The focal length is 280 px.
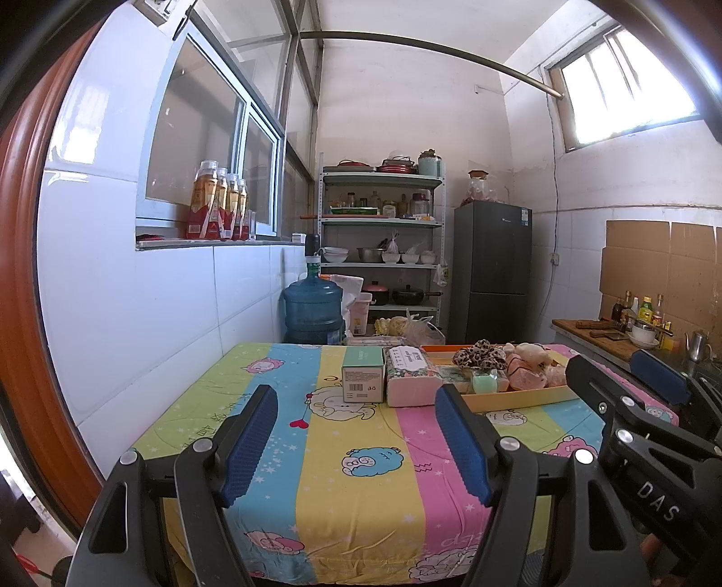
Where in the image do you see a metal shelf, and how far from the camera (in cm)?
[382, 265], 214.4 cm

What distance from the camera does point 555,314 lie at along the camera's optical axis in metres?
1.829

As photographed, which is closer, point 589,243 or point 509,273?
point 589,243

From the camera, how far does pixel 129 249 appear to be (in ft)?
0.953

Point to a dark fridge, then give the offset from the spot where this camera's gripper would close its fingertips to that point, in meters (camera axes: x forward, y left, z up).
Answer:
(491,270), offset (1.828, -1.034, 0.384)

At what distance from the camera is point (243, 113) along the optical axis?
729 mm

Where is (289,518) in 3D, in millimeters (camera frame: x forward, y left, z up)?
(217, 69, -203)

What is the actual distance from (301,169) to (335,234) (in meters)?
0.680

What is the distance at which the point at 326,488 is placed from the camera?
256mm

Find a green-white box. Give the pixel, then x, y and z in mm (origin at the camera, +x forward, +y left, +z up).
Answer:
[361, 377], at (422, -5, -95)

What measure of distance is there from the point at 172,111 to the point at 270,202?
2.905 feet

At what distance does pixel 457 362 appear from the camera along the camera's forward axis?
0.458 m

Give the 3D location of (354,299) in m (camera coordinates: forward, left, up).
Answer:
(1.599, 0.025, 0.095)

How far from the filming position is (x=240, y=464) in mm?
77

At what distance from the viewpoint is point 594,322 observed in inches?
42.63

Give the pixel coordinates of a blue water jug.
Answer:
(314, 309)

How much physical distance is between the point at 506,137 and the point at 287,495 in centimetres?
330.0

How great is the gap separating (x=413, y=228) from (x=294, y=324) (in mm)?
1617

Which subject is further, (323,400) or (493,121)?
(493,121)

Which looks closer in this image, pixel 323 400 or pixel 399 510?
pixel 399 510

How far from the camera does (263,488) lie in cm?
24.8
